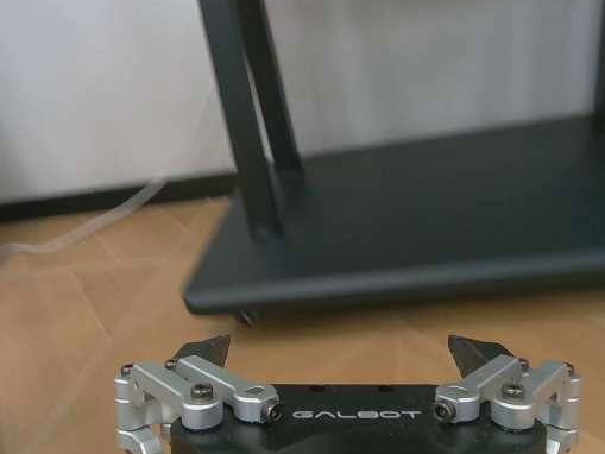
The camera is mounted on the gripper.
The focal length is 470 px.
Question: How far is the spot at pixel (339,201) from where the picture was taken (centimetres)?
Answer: 68.7

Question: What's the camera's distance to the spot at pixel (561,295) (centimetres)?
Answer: 53.7

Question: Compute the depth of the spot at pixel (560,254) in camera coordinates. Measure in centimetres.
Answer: 46.9

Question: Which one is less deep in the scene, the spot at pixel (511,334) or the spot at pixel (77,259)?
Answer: spot at pixel (511,334)

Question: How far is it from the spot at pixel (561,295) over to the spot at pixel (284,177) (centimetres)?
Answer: 46.3

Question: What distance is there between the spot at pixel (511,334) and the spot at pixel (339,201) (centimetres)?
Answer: 29.9

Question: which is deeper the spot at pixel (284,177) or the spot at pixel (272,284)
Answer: spot at pixel (284,177)

